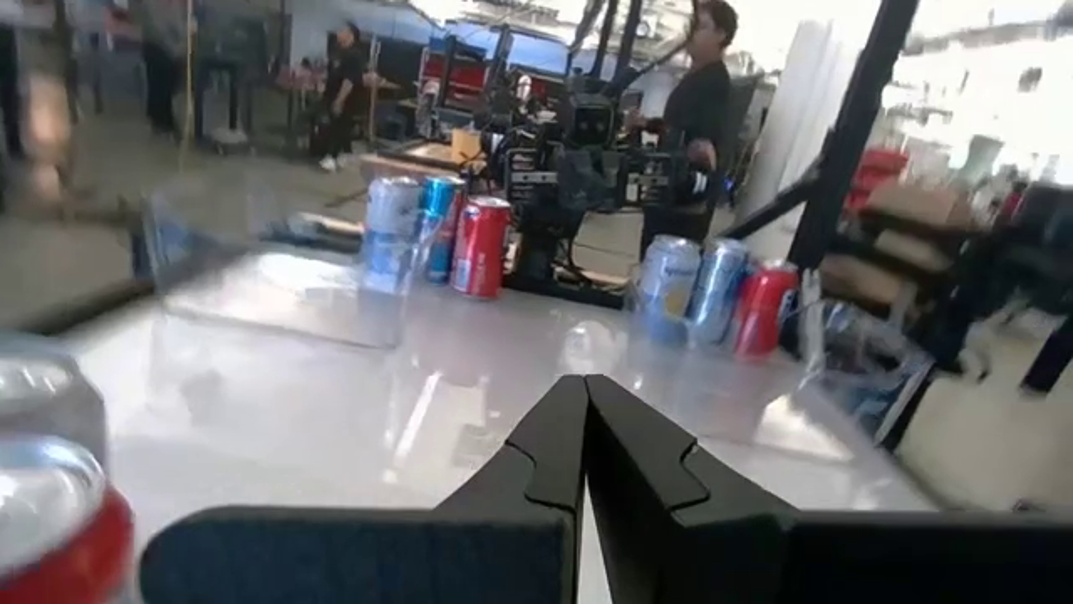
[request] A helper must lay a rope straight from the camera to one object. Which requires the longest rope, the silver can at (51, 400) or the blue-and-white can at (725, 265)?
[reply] The blue-and-white can
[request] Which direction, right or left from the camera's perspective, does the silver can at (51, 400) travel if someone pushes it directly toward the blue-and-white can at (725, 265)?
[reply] Right
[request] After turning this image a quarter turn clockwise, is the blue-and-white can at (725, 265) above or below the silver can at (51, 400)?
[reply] Below
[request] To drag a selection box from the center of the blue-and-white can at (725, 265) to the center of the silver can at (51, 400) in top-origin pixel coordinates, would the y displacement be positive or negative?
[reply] Positive
